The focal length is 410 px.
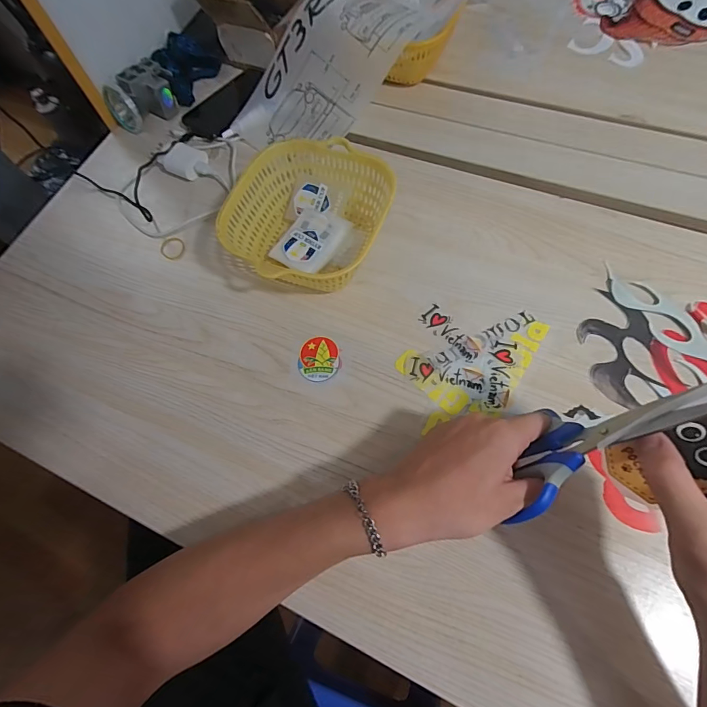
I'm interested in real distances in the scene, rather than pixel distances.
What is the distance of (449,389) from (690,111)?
0.500 metres

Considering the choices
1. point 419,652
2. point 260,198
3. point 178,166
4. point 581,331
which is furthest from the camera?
point 178,166

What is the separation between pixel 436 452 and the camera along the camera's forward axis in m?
0.295

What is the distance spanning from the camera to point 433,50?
0.569m

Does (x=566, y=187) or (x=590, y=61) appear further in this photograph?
(x=590, y=61)

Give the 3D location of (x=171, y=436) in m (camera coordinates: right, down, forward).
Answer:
(-0.179, 0.083, 0.398)

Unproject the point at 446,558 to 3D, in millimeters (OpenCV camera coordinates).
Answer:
(79, 174, 338)

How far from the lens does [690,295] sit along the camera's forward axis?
42.6 cm

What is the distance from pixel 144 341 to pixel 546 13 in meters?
0.759

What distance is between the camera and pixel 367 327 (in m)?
0.440

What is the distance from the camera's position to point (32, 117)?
217.0 centimetres

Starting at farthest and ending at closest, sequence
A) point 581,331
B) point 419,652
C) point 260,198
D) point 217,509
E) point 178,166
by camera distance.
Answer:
point 178,166
point 260,198
point 581,331
point 217,509
point 419,652

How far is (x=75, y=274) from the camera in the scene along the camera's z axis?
23.70 inches

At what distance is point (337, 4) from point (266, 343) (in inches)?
18.18

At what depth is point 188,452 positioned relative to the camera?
395 mm

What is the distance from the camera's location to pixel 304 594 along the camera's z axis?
13.22 inches

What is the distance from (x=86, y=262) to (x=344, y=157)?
432 millimetres

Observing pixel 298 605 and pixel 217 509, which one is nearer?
pixel 298 605

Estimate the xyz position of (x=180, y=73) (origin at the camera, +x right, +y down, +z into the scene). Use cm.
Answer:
(-27.0, -43.5, 65.4)

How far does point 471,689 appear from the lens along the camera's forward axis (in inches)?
12.10

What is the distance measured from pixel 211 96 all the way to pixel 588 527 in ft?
2.510

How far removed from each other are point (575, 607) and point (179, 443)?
0.380m

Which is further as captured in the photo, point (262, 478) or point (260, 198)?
point (260, 198)
